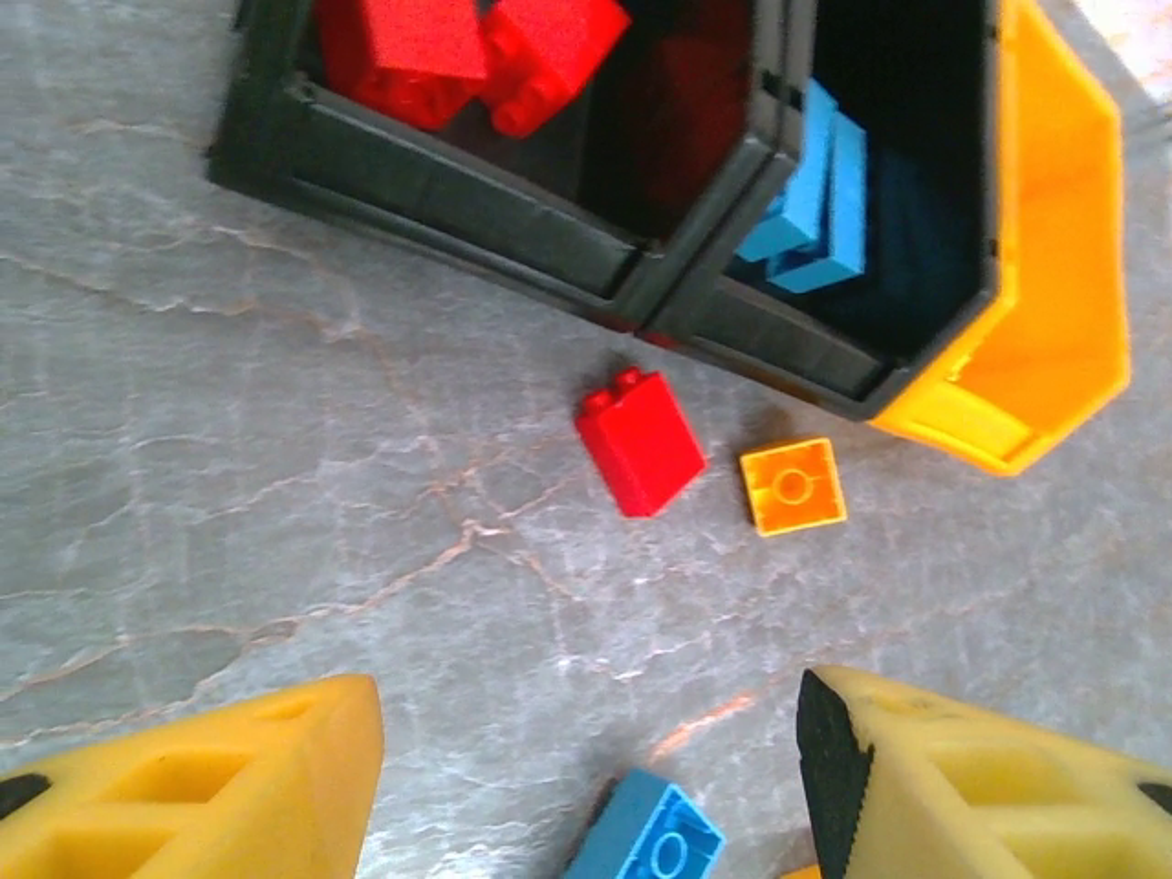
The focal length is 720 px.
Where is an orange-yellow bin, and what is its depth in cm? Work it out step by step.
Pixel: (1039, 361)
Endpoints: (979, 466), (1098, 85)
Span in the image = sqrt((1098 - 979)**2 + (466 - 85)**2) = 399 px
Physical span ~ 18.2 cm
Distance from the camera = focal length * physical span / span in the image = 720 * 18.2 / 399 = 32.8 cm
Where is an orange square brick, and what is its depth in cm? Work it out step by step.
Pixel: (792, 480)
Endpoints: (750, 497), (837, 477)
Span in the image = sqrt((837 - 750)**2 + (497 - 477)**2) = 89 px
Physical span ~ 3.3 cm
Distance from the camera = focal length * physical span / span in the image = 720 * 3.3 / 89 = 26.7 cm
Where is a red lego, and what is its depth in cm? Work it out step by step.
Pixel: (645, 449)
Endpoints: (611, 388), (672, 499)
Span in the image = sqrt((672 - 611)**2 + (499 - 388)**2) = 127 px
Physical span ~ 4.2 cm
Distance from the camera = focal length * physical span / span in the image = 720 * 4.2 / 127 = 23.8 cm
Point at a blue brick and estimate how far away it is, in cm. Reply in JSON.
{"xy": [652, 834], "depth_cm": 21.6}
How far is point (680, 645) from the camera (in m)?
0.255
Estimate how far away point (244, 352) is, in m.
0.181
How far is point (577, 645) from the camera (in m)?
0.230
